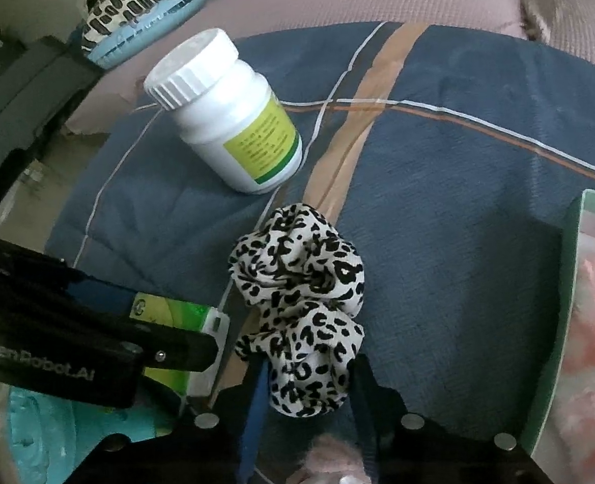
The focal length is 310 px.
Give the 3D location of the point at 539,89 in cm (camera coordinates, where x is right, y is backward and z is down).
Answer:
(16.2, -14.8, -11.2)

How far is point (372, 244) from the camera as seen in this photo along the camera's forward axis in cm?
14.7

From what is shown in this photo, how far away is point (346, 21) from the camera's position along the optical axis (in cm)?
29.7

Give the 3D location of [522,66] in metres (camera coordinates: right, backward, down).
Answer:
(0.165, -0.162, -0.139)

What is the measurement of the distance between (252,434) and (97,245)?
0.836 feet

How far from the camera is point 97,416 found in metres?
0.104

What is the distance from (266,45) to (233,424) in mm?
367

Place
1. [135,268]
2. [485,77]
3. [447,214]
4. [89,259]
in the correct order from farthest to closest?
[89,259] > [135,268] > [485,77] > [447,214]

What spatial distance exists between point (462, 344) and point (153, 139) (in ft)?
1.014

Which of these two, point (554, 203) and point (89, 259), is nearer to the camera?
point (554, 203)

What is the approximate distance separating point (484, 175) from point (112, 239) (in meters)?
0.281

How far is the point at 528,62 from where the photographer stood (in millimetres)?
162

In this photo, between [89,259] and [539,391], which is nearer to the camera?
[539,391]

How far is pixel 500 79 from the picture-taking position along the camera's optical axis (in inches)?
6.41

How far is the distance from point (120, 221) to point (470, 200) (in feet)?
0.870

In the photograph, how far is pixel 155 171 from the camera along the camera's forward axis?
25.4cm

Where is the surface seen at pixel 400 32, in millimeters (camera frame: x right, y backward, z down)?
(90, -228, -194)

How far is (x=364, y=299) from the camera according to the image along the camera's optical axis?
0.137m

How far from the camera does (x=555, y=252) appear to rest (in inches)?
4.24

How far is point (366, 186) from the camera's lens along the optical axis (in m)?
0.163

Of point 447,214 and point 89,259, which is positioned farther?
point 89,259

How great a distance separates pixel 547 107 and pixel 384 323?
17.6 centimetres

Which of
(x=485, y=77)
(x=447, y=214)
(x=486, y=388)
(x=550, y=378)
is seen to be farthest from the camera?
(x=485, y=77)
